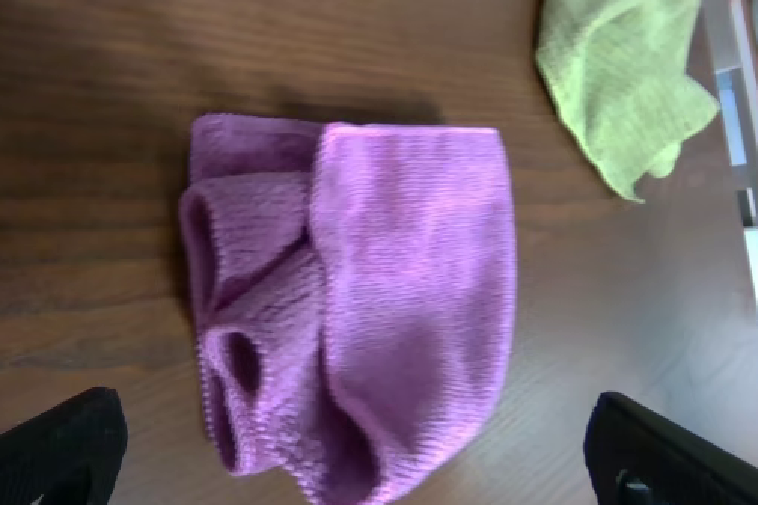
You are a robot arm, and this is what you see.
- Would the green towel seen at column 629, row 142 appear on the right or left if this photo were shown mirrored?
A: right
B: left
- B: left
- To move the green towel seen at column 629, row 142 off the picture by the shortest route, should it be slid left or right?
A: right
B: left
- A: right
